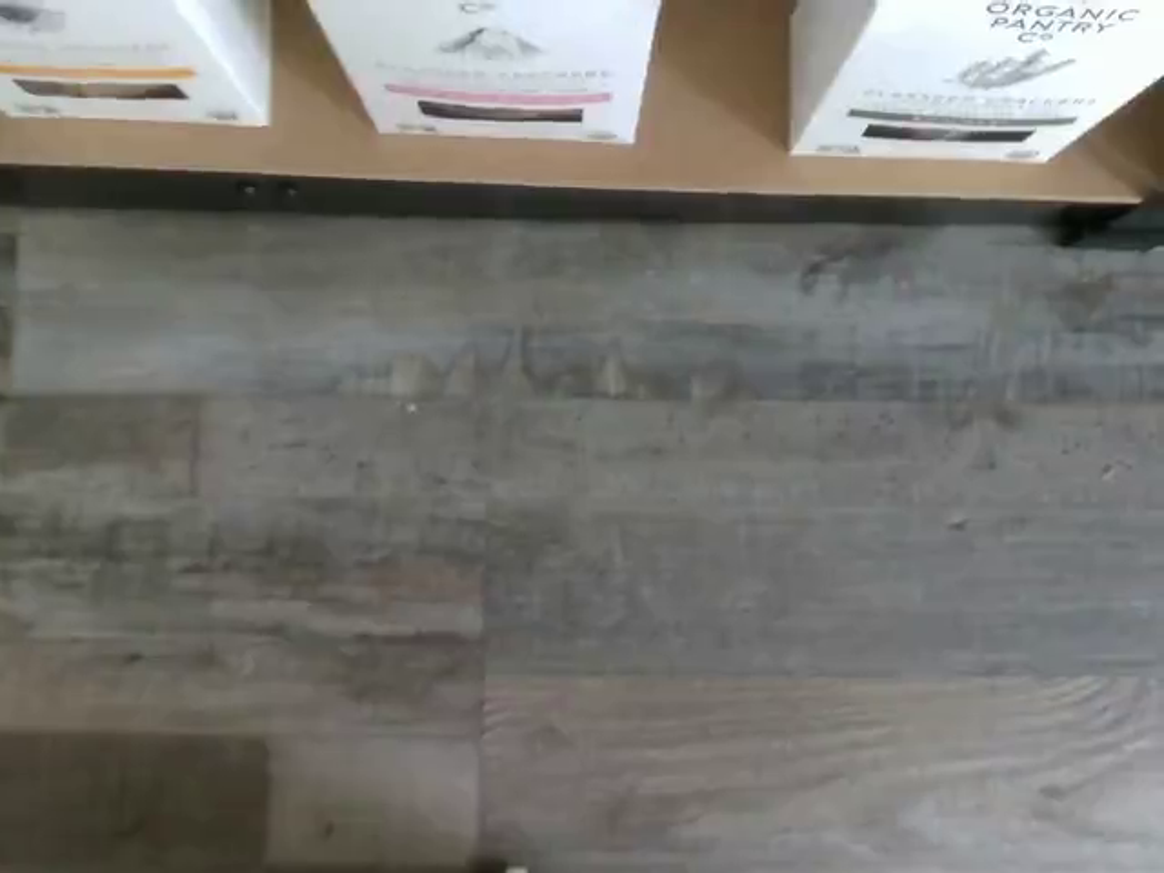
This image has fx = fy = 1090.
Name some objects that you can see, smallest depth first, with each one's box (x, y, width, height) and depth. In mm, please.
- white cracker box: [791, 0, 373, 162]; 413 mm
- white cracker box: [311, 0, 349, 144]; 424 mm
- white cracker box: [0, 0, 273, 125]; 437 mm
- wooden shelf: [0, 0, 1164, 204]; 518 mm

